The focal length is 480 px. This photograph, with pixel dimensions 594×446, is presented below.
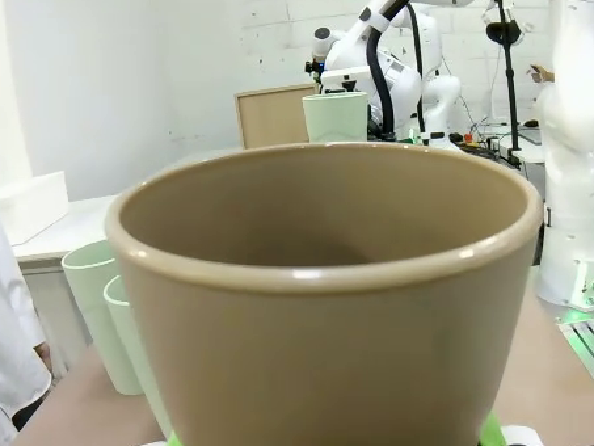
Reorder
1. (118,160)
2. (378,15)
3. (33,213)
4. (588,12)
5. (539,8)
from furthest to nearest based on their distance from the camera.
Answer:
(539,8)
(118,160)
(33,213)
(378,15)
(588,12)

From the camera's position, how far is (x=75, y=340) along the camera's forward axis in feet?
6.550

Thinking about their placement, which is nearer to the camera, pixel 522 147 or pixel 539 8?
pixel 522 147

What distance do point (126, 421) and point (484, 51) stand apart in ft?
10.236

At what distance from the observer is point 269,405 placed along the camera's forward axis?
0.063 metres

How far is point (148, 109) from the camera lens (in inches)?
114.29

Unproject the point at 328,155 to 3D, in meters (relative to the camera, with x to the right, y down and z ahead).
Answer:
(0.008, -0.017, 0.119)

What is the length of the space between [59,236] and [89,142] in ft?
3.640

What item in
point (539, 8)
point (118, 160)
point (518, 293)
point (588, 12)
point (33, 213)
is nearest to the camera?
point (518, 293)

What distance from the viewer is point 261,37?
10.547 feet

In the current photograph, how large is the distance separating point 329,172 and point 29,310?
776 mm

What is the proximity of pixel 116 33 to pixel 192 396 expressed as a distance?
9.344 feet

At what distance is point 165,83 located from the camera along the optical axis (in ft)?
10.484

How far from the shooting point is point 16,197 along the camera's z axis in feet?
3.922

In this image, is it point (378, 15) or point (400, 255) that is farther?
point (378, 15)

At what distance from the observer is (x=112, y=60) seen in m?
2.415

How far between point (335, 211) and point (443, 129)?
71.77 inches

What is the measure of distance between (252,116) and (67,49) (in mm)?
955

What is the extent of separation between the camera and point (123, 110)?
8.379 ft

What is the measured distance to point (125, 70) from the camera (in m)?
2.590

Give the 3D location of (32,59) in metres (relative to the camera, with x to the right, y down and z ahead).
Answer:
(-1.102, -0.702, 1.704)

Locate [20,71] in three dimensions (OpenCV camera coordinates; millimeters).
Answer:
(-1102, -625, 1622)

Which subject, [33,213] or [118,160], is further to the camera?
[118,160]
